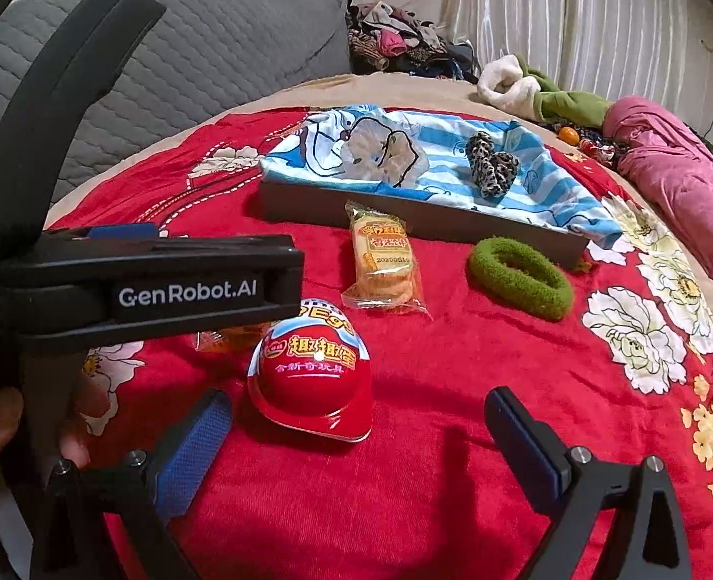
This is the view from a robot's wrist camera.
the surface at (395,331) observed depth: 17 cm
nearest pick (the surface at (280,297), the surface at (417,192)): the surface at (280,297)
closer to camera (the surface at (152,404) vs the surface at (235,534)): the surface at (235,534)
